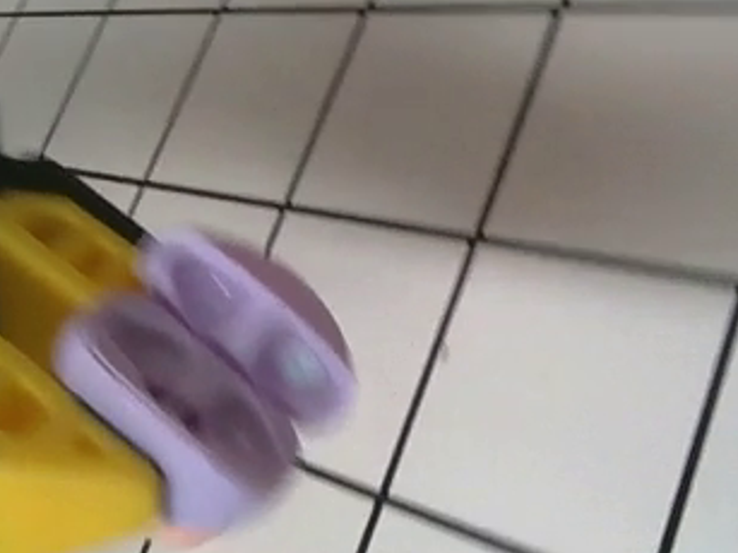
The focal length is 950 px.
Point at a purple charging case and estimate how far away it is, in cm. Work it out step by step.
Pixel: (210, 366)
Endpoints: (125, 293), (291, 460)
Apparent size = sqrt((291 - 125)**2 + (460 - 293)**2) = 235 px
Real size ~ 4.4 cm
Distance from the camera = focal length * real size / apparent size = 950 * 4.4 / 235 = 17.8 cm
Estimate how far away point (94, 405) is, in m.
0.169
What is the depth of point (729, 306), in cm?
29.2
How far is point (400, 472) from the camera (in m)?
0.334
